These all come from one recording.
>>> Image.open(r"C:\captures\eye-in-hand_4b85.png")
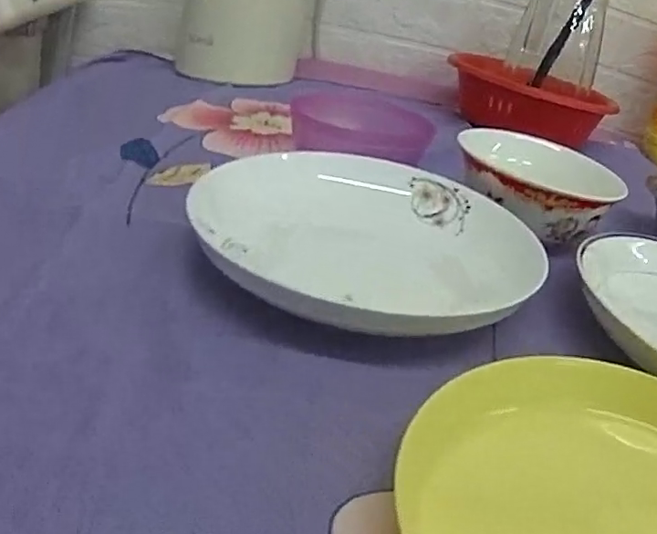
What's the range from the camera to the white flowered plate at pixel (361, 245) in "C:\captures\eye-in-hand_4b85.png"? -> Roughly 36.8cm.
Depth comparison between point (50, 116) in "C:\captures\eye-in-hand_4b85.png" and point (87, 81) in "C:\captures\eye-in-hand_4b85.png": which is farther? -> Point (87, 81) in "C:\captures\eye-in-hand_4b85.png".
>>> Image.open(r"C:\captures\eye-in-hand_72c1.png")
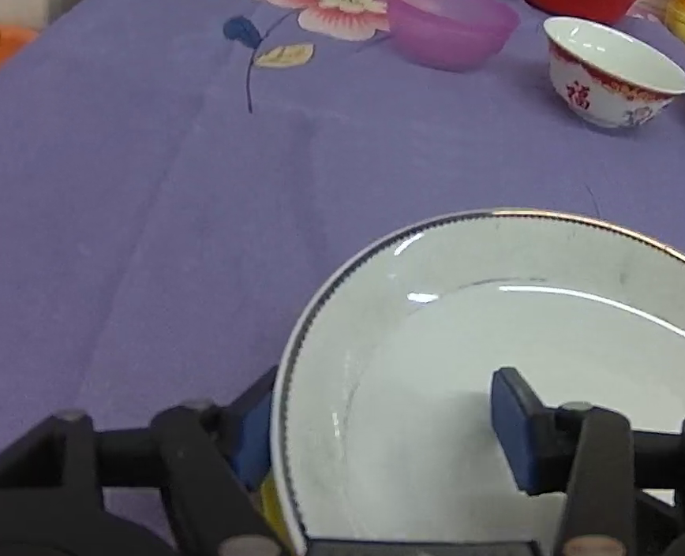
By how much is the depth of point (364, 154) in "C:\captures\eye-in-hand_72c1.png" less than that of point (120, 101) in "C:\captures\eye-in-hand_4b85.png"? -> 26.2cm.
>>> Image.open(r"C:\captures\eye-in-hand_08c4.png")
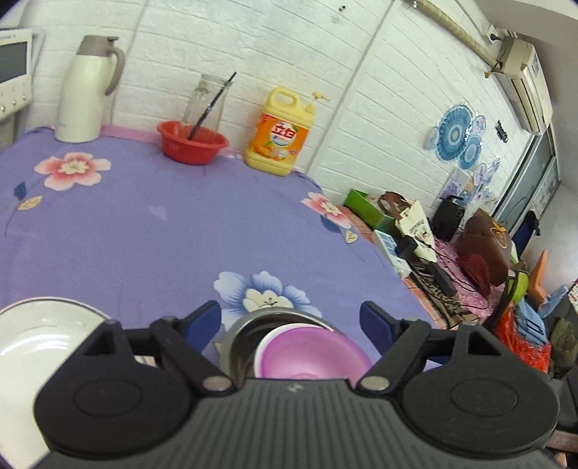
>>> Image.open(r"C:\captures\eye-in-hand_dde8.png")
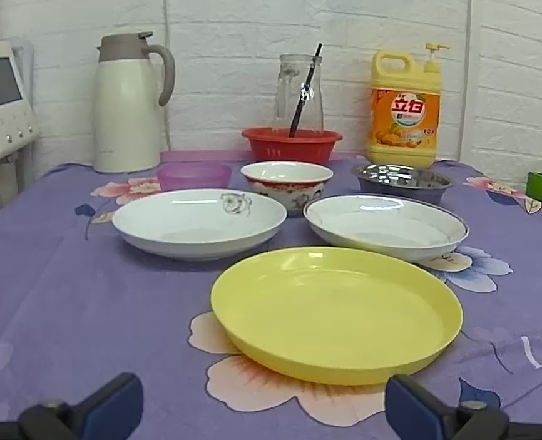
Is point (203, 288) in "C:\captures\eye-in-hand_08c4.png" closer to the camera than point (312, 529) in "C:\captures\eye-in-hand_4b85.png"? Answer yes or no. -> No.
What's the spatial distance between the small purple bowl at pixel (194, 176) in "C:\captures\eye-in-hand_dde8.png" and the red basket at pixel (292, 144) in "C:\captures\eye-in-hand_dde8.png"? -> Roughly 23.2cm.
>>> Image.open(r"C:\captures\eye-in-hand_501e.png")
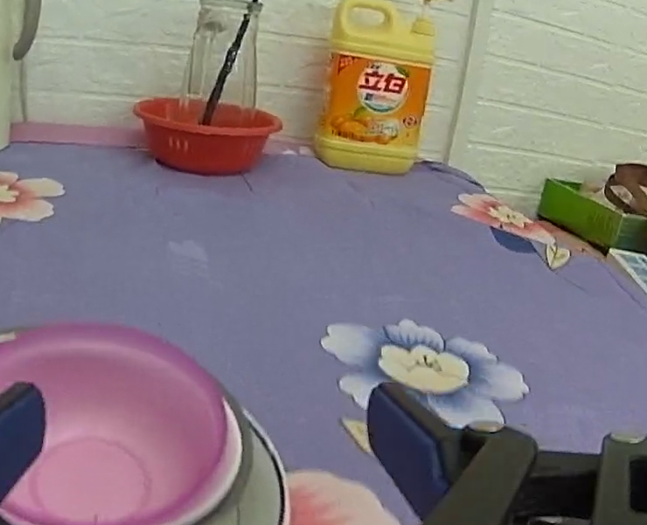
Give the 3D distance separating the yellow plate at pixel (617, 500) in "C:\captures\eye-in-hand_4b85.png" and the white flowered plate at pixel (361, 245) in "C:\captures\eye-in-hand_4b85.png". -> Roughly 19.5cm.
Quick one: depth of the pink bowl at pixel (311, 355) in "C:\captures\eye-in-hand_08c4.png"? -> Roughly 24.5cm.
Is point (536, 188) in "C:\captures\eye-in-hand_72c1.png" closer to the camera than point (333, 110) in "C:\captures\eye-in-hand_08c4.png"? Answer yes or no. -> Yes.
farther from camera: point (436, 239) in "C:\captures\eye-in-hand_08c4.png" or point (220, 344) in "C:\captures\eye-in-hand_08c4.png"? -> Point (436, 239) in "C:\captures\eye-in-hand_08c4.png".
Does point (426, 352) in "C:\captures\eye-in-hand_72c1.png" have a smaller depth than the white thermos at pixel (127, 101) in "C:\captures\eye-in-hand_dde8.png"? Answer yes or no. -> Yes.
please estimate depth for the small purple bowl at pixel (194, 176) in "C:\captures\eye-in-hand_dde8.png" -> Roughly 62.4cm.
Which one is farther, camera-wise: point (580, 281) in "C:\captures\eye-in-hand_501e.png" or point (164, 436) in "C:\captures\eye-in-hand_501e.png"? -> Point (580, 281) in "C:\captures\eye-in-hand_501e.png".
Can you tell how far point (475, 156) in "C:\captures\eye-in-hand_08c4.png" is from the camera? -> Roughly 127.5cm.
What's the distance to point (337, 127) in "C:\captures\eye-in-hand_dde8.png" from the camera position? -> Roughly 99.4cm.
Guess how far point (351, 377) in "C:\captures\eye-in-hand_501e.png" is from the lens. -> Roughly 41.3cm.
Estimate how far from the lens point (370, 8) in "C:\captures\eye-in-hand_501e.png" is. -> Roughly 83.2cm.
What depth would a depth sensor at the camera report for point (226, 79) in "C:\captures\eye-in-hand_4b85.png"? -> Roughly 67.5cm.
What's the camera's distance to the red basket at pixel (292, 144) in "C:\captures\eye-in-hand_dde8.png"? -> Roughly 79.6cm.
